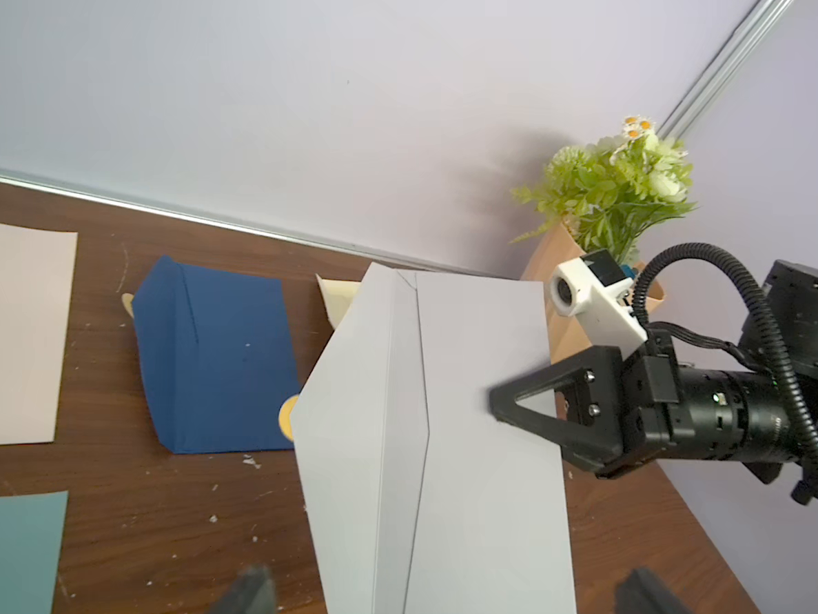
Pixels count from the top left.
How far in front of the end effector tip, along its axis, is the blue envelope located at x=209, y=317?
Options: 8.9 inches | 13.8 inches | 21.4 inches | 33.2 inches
13.8 inches
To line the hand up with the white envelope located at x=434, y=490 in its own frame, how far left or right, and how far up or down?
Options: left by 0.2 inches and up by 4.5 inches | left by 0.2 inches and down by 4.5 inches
left by 0.2 inches and down by 4.5 inches
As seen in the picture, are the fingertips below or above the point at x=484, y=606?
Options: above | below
above
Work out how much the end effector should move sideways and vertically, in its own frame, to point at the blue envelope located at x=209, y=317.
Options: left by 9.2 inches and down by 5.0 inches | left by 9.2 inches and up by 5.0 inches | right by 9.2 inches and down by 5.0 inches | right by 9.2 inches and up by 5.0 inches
left by 9.2 inches and down by 5.0 inches
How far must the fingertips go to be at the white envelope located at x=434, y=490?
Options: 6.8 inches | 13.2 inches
6.8 inches
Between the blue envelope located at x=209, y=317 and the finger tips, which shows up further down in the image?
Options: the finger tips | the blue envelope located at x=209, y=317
the finger tips
